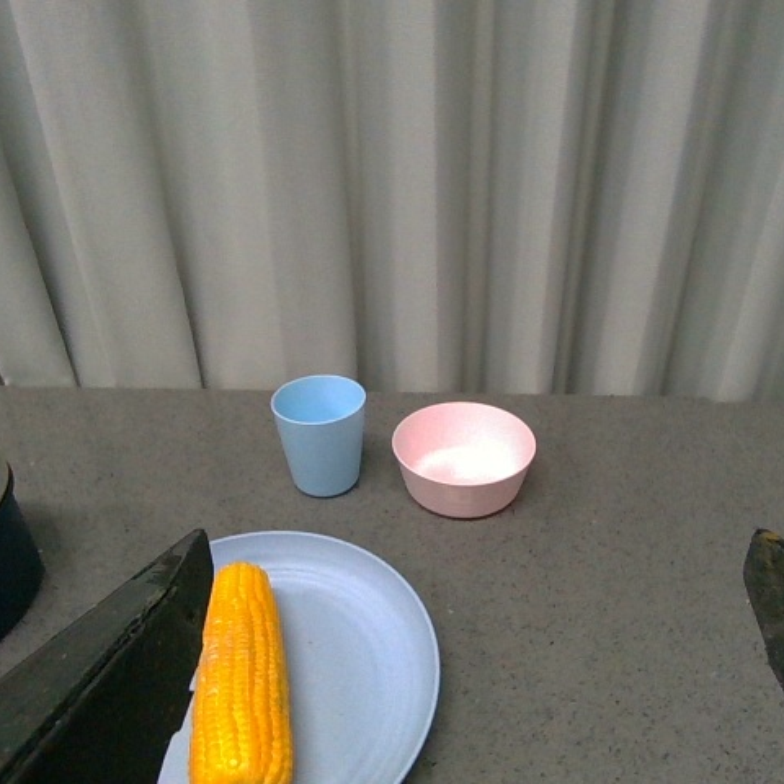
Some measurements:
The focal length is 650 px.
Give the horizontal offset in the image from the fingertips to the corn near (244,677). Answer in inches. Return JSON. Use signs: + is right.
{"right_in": -3.9}
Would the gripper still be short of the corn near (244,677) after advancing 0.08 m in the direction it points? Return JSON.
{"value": true}
